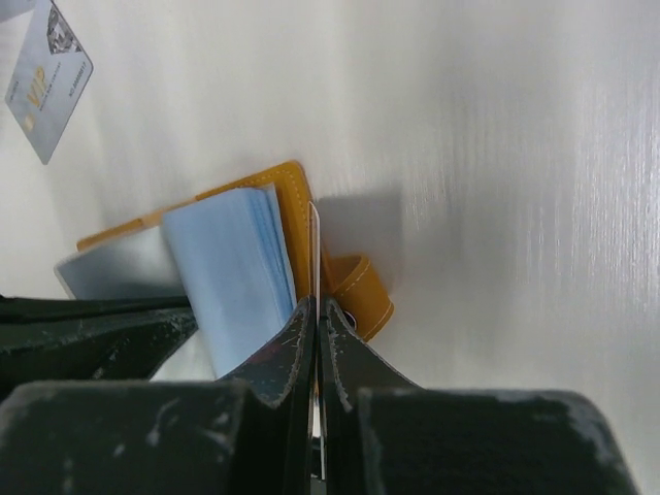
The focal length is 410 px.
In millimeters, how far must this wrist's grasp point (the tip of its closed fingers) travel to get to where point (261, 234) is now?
43

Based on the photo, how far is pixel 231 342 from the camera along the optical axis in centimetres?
18.7

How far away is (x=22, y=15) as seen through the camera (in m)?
0.230

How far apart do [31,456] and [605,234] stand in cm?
13.7

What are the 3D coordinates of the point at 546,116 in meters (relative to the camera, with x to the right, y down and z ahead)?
(0.063, -0.040, 0.118)

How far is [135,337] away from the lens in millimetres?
184

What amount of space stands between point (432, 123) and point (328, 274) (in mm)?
71

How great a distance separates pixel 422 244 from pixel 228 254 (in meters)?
0.084

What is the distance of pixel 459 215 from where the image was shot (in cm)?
13.7

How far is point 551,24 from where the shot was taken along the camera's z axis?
0.367 ft

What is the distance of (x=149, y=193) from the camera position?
0.212 meters

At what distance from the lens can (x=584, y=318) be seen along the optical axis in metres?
0.125

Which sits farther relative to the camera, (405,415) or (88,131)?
(88,131)

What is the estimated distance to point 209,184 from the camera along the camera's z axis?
18.9 centimetres

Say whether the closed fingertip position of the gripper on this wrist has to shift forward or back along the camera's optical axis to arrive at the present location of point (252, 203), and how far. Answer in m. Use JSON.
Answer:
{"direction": "forward", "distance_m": 0.020}

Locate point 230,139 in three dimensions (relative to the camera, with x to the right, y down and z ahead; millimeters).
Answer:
(-44, -49, 177)

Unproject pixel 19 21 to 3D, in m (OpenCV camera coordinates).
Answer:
(-0.181, -0.134, 0.233)

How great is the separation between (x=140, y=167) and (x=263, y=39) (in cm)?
9.9

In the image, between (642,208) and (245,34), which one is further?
(245,34)

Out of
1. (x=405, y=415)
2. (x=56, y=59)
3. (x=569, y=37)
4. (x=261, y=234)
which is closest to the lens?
(x=405, y=415)

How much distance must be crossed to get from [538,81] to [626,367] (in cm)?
9.1

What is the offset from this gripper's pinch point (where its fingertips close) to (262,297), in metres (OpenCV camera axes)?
(-0.026, 0.000, 0.027)

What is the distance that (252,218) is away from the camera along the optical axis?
169 mm

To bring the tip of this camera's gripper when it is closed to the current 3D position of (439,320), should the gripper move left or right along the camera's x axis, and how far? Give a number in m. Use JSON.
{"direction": "right", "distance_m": 0.044}

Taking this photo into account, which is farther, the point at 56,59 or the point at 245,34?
the point at 56,59

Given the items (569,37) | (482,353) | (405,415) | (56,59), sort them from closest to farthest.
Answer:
(405,415) < (569,37) < (482,353) < (56,59)
